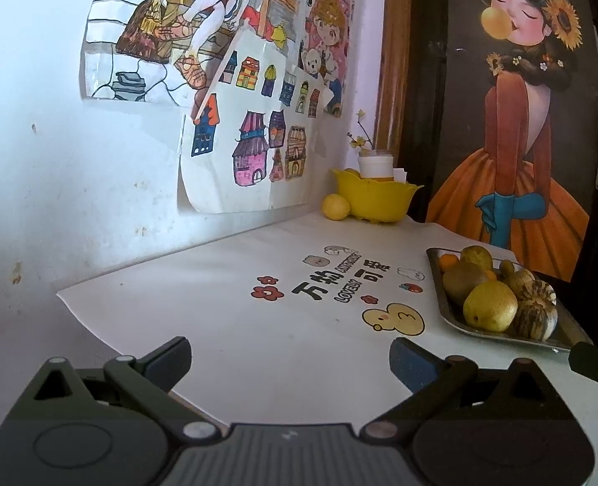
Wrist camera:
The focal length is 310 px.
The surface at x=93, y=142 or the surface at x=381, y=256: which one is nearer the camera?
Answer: surface at x=93, y=142
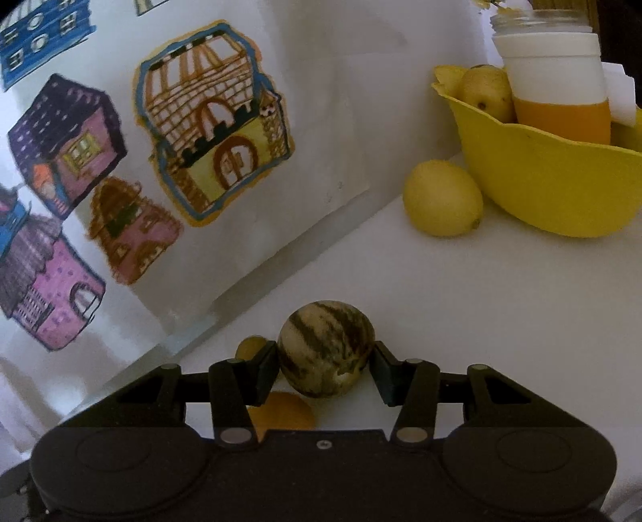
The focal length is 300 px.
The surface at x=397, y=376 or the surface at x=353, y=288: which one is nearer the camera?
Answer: surface at x=397, y=376
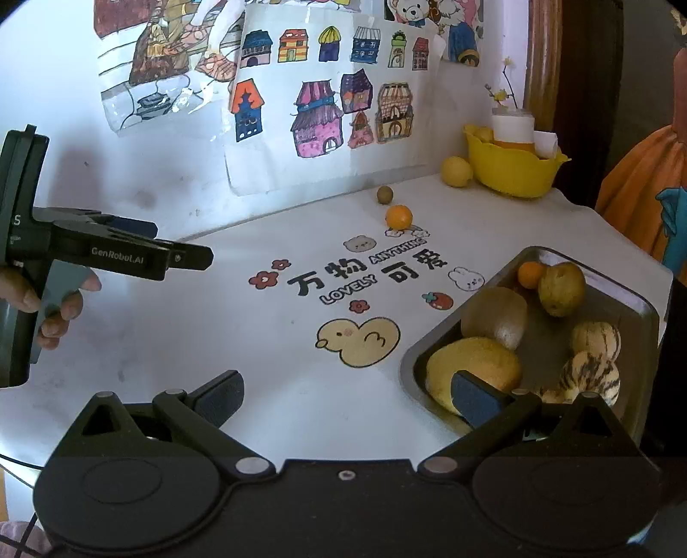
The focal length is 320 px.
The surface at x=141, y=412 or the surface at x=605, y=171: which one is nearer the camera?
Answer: surface at x=141, y=412
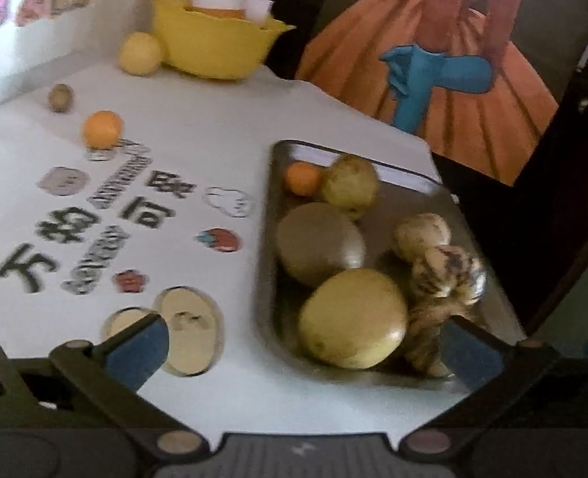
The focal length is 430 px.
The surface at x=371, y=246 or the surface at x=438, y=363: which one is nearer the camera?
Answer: surface at x=438, y=363
